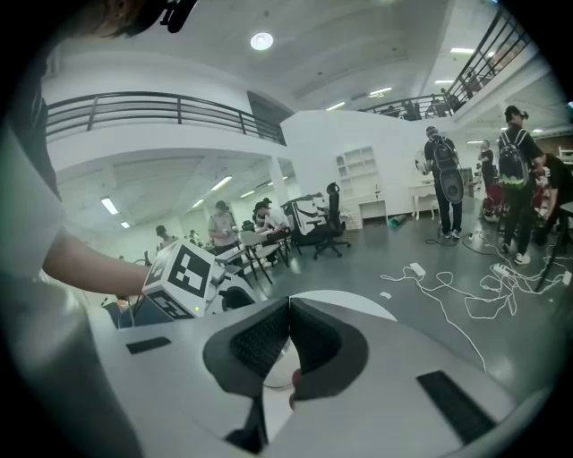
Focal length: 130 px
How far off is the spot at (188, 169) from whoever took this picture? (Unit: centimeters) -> 313.7 cm.
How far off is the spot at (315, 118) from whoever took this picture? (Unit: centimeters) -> 377.0 cm.
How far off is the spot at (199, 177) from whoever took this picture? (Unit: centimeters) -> 383.9 cm.
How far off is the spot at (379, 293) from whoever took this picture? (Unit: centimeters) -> 133.3 cm.
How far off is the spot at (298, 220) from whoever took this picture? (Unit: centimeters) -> 351.3 cm.
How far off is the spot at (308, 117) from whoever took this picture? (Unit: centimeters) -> 387.5 cm.
